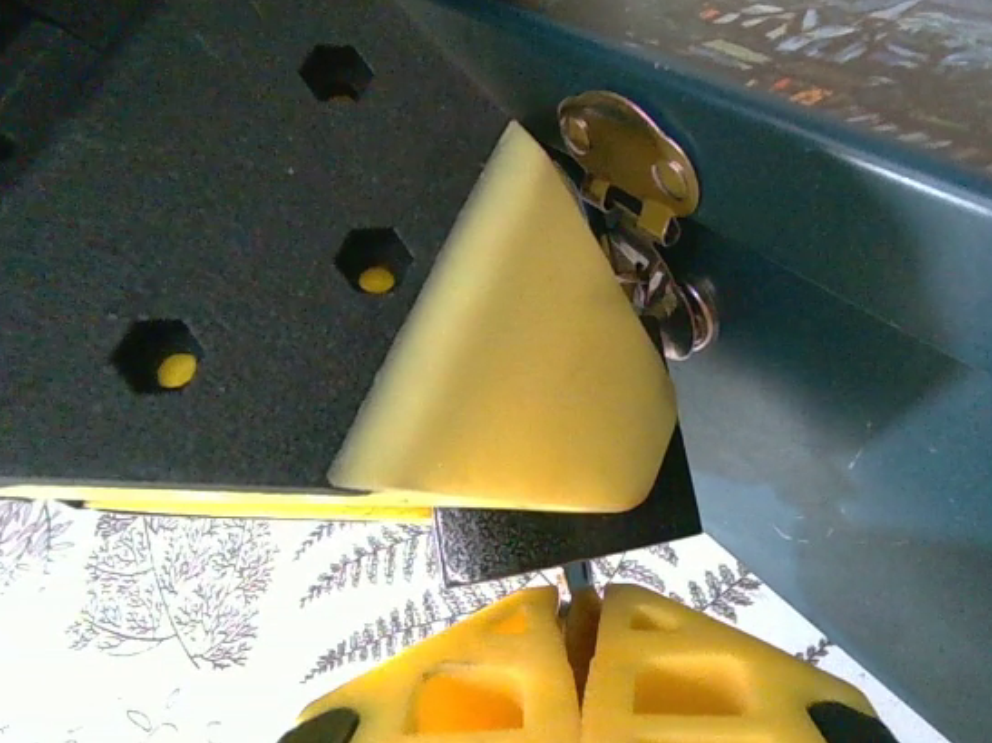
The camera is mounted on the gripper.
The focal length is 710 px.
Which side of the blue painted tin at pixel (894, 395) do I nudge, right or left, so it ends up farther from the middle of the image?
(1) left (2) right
1

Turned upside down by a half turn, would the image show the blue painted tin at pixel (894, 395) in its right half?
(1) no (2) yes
1

